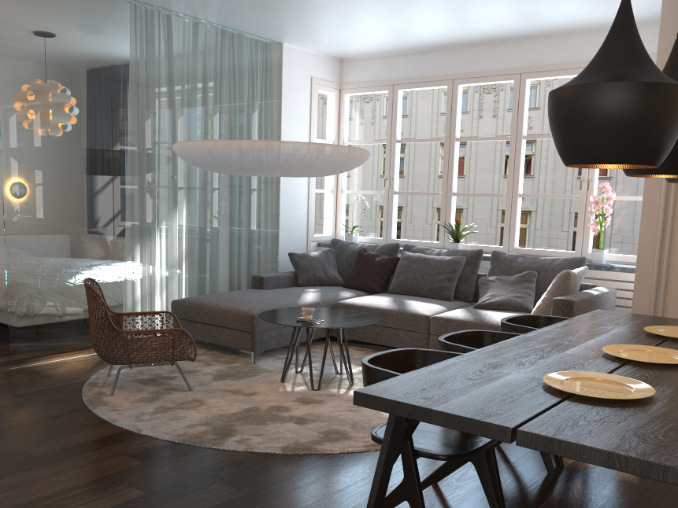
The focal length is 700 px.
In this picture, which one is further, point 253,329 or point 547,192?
point 547,192

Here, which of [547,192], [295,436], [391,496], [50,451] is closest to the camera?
[391,496]

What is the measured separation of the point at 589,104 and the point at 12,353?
4366mm

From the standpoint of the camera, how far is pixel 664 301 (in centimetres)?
496

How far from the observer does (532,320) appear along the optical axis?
395cm

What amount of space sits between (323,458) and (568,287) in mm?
2518

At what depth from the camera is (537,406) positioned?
2.10 meters

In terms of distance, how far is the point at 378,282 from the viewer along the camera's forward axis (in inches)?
256

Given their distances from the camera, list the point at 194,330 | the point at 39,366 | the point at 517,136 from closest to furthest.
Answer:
the point at 39,366, the point at 194,330, the point at 517,136

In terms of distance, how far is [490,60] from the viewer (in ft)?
22.1

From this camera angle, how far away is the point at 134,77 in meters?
5.65

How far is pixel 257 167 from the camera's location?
4.79 meters

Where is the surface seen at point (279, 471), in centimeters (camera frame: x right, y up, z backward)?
(-28, -103, -322)

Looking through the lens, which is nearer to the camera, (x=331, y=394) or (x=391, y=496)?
(x=391, y=496)

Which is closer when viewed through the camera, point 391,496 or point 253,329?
point 391,496

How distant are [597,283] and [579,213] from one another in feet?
2.35

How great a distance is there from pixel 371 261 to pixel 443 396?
4.51m

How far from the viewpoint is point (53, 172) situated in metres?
5.14

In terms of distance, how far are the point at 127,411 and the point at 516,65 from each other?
466 cm

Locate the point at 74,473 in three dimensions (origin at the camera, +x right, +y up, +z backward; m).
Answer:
(-1.22, -1.01, -3.12)

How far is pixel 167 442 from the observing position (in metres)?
3.56

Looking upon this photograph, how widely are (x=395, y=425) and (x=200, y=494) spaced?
45.2 inches

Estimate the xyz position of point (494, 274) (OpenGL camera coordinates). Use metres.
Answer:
(1.34, -0.18, -6.03)
